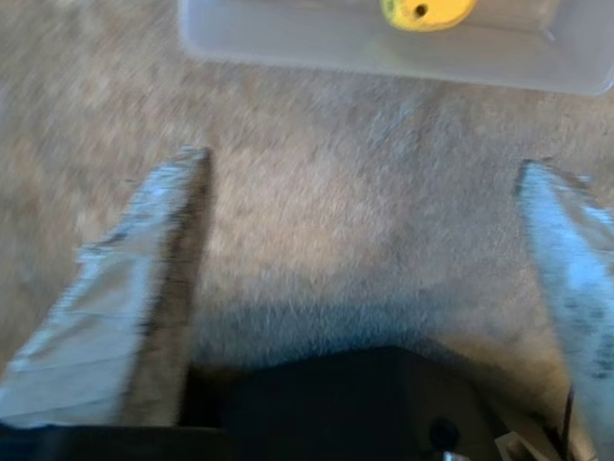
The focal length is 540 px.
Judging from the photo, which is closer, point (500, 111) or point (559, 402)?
point (500, 111)

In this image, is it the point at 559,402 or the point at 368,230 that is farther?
the point at 559,402

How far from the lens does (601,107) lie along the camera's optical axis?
0.426m

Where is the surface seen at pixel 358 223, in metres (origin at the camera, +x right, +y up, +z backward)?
(0.045, 0.007, -0.470)

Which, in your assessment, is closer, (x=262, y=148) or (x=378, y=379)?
(x=262, y=148)

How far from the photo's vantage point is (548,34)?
366 mm

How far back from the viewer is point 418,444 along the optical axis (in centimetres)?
45.4

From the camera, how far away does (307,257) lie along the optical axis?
487mm

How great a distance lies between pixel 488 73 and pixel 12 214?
0.360m

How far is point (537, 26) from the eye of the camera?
37.0cm

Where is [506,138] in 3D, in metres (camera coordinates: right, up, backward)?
(0.164, 0.075, -0.434)

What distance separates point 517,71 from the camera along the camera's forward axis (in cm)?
33.4

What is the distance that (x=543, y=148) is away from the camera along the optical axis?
447mm

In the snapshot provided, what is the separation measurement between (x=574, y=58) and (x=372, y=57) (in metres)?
0.139

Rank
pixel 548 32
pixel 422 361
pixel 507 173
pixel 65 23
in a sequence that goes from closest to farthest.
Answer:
pixel 65 23 → pixel 548 32 → pixel 507 173 → pixel 422 361

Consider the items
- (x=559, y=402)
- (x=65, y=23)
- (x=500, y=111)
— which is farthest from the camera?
(x=559, y=402)

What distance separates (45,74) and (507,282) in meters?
0.455

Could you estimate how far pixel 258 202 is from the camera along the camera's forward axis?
441 mm

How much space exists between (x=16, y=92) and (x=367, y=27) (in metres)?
0.235

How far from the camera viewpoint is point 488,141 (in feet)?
1.418

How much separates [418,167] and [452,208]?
0.196 ft

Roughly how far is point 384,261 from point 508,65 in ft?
0.732

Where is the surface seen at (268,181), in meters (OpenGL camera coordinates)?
(-0.031, 0.039, -0.429)
